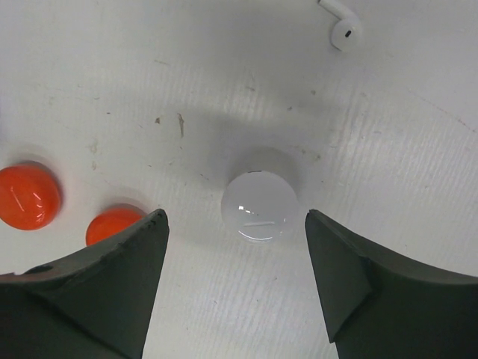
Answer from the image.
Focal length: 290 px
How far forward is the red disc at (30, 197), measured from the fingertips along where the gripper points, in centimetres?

It's 3.7 centimetres.

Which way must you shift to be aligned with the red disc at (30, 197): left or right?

left

